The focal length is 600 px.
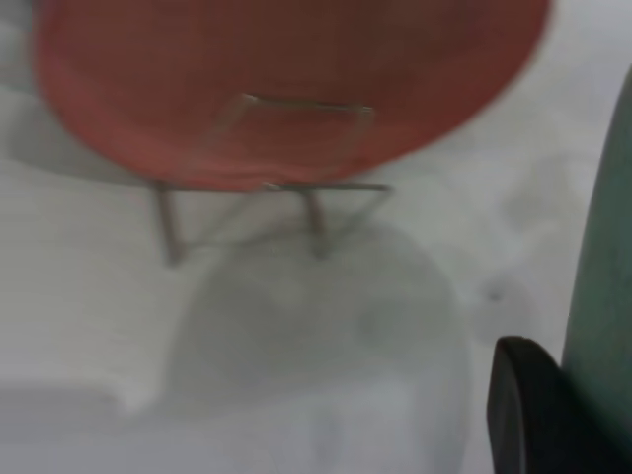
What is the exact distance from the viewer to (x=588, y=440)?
0.09 meters

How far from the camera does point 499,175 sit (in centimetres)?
42.5

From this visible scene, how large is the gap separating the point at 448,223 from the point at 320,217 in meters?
0.09

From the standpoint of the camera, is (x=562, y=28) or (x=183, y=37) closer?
(x=183, y=37)

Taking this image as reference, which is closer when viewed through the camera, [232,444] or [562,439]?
[562,439]

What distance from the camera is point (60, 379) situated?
10.67 inches

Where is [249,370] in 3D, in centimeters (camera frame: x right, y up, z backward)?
(-3.7, -6.4, -30.8)

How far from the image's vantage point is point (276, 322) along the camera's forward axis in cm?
32.2

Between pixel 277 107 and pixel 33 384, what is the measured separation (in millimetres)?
166

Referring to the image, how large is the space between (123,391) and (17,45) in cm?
18.0

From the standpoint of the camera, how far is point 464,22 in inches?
9.88

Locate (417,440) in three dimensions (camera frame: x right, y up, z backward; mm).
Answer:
(52, -109, -336)

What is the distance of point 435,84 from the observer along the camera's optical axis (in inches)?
11.23

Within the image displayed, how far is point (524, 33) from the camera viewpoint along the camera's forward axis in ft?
0.82

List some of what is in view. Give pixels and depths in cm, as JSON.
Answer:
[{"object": "plate rack", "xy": [312, 215], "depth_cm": 35.1}, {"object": "salmon-pink plate", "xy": [297, 79], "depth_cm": 27.2}]

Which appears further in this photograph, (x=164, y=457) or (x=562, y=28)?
(x=562, y=28)

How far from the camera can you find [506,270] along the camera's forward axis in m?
0.40

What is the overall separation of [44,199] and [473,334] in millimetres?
253
